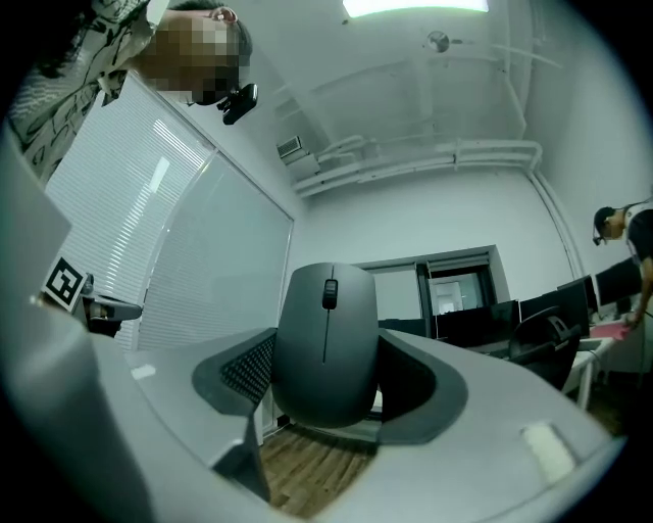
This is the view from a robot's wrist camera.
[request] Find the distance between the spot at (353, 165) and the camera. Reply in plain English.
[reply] It's roughly 1.592 m from the lens.
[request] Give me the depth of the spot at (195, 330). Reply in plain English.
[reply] Its depth is about 0.778 m.
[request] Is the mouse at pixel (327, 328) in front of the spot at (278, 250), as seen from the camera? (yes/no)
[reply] yes
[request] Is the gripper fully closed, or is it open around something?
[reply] The gripper is open, with its fingers apart on either side of an object.
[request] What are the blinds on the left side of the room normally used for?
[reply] They are used to block or control light and give privacy.
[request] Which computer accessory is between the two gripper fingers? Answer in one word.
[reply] Mouse
